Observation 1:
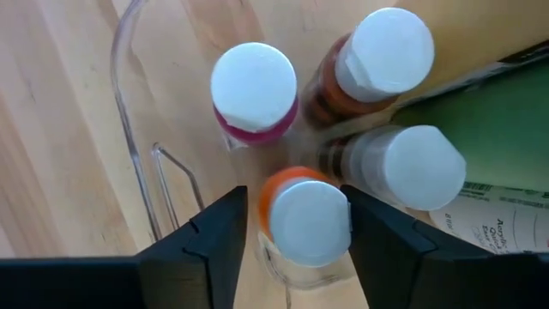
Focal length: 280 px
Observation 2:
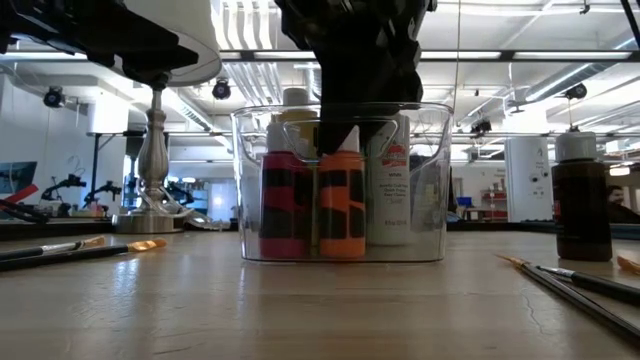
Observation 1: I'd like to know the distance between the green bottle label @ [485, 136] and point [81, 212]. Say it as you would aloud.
twenty-two centimetres
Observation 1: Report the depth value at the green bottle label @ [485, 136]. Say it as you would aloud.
eleven centimetres
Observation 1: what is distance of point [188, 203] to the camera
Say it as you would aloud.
eighteen centimetres
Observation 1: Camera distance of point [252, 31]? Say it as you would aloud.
eighteen centimetres
